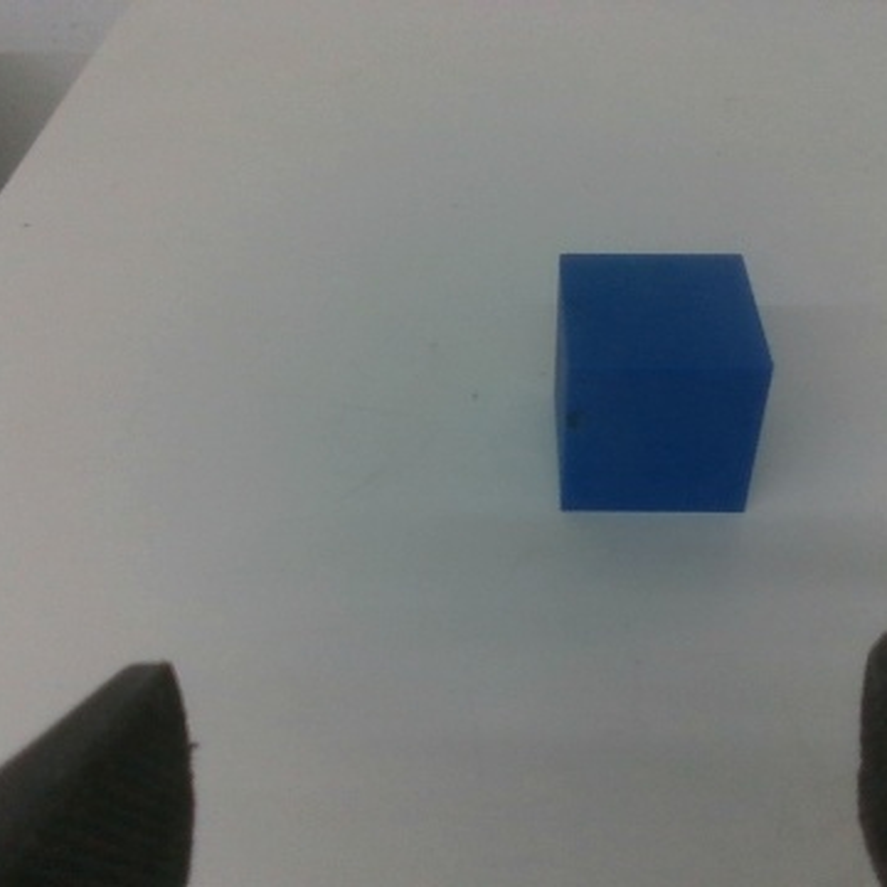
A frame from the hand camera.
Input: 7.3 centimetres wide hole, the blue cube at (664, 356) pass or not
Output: Yep.
